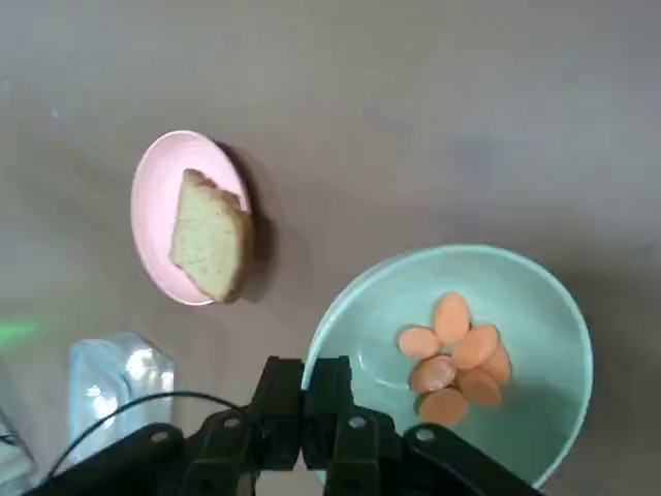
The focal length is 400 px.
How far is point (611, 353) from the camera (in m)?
0.28
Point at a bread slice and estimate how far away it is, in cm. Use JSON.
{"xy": [210, 238], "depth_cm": 41.6}
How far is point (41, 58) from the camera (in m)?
0.63
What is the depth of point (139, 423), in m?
0.49
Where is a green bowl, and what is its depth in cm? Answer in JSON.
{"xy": [529, 433], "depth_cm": 15.3}
